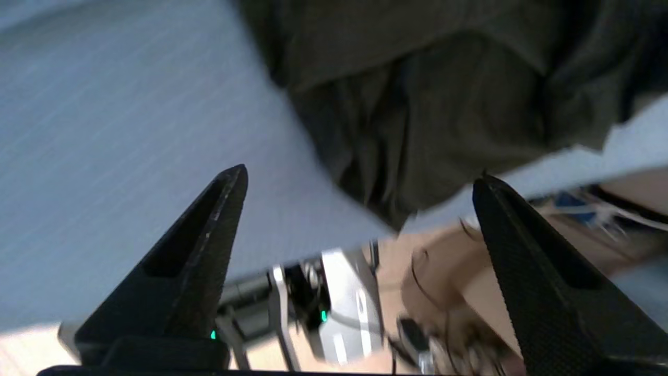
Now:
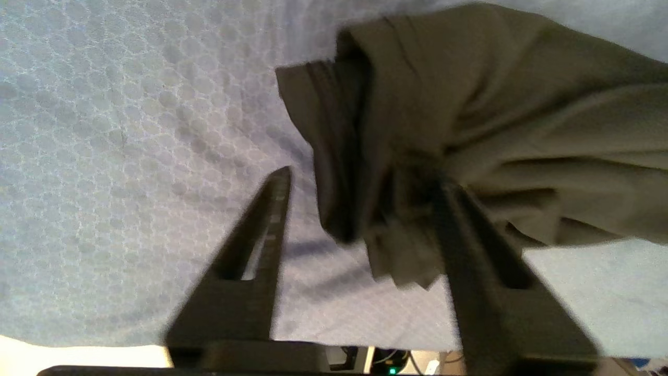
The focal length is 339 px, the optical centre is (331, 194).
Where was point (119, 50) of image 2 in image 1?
out of view
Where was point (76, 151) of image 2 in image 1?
out of view
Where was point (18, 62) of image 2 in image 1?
out of view
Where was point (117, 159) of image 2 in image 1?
out of view
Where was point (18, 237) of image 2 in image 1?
out of view
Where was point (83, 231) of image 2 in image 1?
out of view
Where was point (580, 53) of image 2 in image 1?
out of view
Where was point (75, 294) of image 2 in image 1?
out of view
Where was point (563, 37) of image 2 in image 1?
out of view
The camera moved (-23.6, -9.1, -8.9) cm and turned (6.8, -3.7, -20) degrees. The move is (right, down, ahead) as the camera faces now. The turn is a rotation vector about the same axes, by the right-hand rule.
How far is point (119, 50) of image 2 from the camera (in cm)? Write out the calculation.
In image 1: out of view, so can't triangulate
Depth ≈ 13.2 cm
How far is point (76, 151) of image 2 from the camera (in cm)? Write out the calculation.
In image 1: out of view, so can't triangulate
Depth ≈ 14.8 cm
